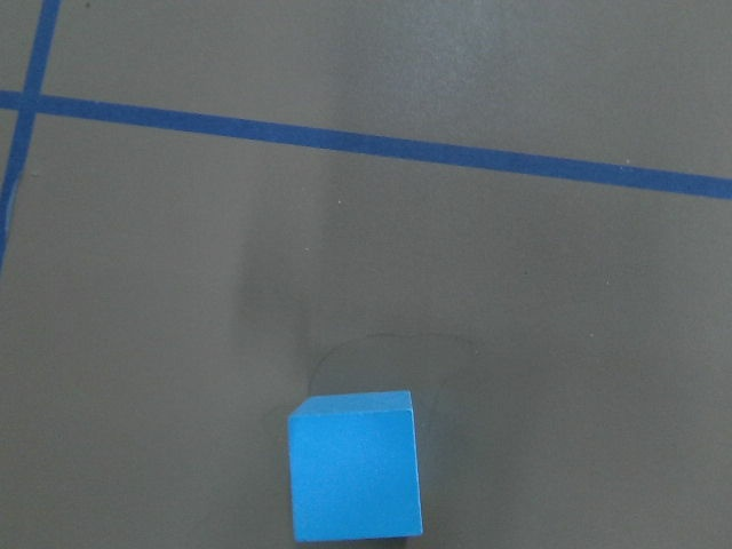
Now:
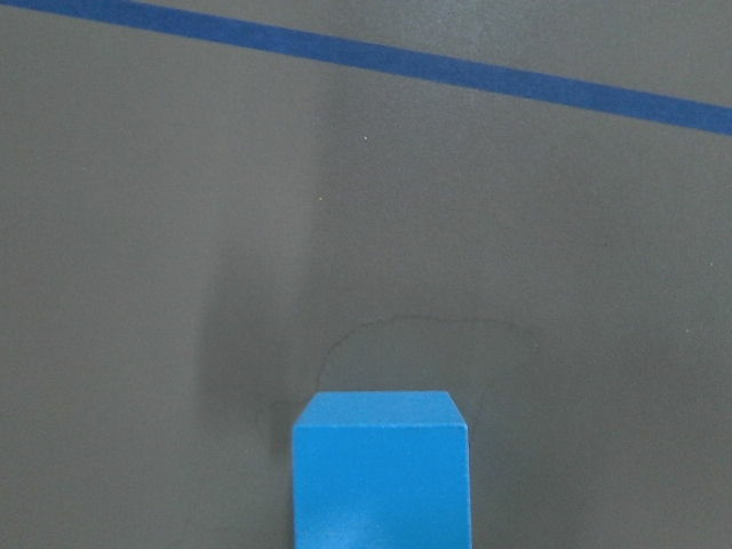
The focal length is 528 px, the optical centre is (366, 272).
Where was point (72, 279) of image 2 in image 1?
[119, 317]
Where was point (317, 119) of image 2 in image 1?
[302, 187]
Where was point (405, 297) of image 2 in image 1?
[375, 320]
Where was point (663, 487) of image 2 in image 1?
[582, 459]
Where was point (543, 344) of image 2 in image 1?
[482, 351]
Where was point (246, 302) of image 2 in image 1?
[253, 329]
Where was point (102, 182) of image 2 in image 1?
[141, 242]
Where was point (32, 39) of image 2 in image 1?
[85, 136]
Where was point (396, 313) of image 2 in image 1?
[368, 332]
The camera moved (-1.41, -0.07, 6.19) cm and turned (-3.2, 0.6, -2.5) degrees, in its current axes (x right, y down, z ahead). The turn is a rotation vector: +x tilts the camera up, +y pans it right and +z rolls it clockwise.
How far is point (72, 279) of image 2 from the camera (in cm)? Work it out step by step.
Match in image 1: (119, 317)
Lens distortion: small
Without the rotation = (119, 317) rotated by (3.2, -0.6, 2.5) degrees = (112, 277)
Parallax in x = 112 - 72 = 40 px
Pixels from centre = 112 - 366 = -254 px
Depth = (focal length * move right - pixels from centre * move ahead) / parallax = (528 * (-1.41) - (-254) * 6.19) / 40 = (-744.48 - (-1572.26)) / 40 = 827.78 / 40 = 20.7 cm
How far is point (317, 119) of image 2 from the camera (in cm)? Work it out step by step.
Match in image 1: (302, 187)
Lens distortion: small
Without the rotation = (302, 187) rotated by (3.2, -0.6, 2.5) degrees = (300, 153)
Parallax in y = 153 - 119 = 34 px
Pixels from centre = 153 - 272 = -119 px
Depth = (focal length * move down - pixels from centre * move ahead) / parallax = (528 * (-0.07) - (-119) * 6.19) / 34 = (-36.96 - (-736.61)) / 34 = 699.65 / 34 = 20.6 cm
